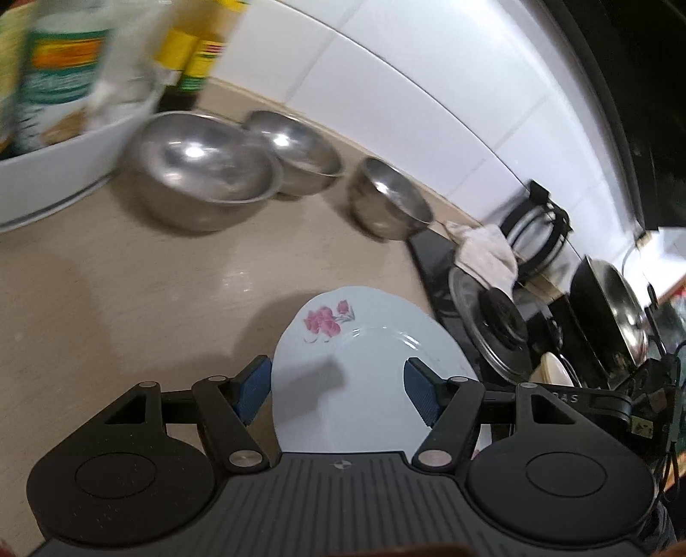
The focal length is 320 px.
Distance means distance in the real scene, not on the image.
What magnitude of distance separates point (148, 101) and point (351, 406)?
0.266 metres

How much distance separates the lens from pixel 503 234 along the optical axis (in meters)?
0.561

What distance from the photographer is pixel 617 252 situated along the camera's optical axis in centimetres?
81.7

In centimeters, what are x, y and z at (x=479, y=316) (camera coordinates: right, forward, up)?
(18.2, 39.7, -3.5)

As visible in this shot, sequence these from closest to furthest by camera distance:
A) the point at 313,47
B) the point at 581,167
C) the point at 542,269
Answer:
the point at 313,47 → the point at 581,167 → the point at 542,269

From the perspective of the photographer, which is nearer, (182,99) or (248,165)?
(248,165)

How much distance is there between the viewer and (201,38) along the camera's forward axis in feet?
0.694

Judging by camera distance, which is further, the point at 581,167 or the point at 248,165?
the point at 581,167

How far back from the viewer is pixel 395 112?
1.309ft

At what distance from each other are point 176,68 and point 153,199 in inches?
6.98

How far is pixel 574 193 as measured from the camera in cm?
57.0

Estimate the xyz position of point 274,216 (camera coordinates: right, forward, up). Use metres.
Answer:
(-0.063, 0.288, 0.069)

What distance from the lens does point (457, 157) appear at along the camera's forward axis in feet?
1.557

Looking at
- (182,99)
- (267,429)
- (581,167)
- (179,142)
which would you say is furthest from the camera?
(581,167)

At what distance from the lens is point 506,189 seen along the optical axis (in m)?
0.543

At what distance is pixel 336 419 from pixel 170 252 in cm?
15.5

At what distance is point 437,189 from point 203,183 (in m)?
0.419

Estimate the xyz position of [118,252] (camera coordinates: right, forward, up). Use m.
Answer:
(-0.144, 0.170, 0.024)

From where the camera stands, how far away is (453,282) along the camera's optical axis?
416 millimetres

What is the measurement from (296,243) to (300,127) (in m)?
0.146

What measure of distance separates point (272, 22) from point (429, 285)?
1.230 ft

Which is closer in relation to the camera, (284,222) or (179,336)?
(179,336)

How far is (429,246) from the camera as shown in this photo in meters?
0.453
